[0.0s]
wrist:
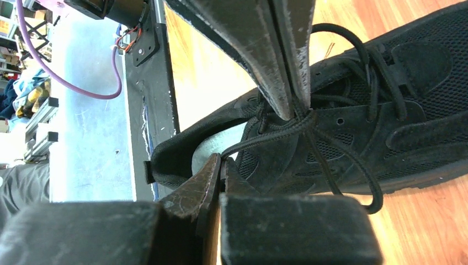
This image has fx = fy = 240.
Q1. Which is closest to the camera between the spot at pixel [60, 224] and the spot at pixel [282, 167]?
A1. the spot at pixel [60, 224]

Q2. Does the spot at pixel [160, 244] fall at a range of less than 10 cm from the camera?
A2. yes

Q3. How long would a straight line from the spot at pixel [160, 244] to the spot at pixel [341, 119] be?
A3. roughly 12.3 cm

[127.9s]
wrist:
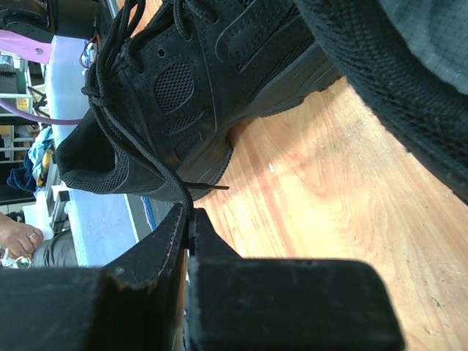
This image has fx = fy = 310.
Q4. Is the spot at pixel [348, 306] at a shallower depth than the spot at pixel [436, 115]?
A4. yes

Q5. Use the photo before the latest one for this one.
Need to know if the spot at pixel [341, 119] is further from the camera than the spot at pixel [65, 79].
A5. no

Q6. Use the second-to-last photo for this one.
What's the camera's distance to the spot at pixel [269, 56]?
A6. roughly 7.5 cm

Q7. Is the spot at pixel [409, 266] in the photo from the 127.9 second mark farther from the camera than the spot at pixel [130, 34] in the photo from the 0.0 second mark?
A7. no

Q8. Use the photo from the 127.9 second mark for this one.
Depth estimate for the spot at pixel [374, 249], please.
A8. roughly 16.9 cm

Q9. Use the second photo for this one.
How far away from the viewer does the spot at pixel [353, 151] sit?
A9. roughly 17.2 cm

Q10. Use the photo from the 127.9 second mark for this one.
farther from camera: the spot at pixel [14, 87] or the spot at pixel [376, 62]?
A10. the spot at pixel [14, 87]

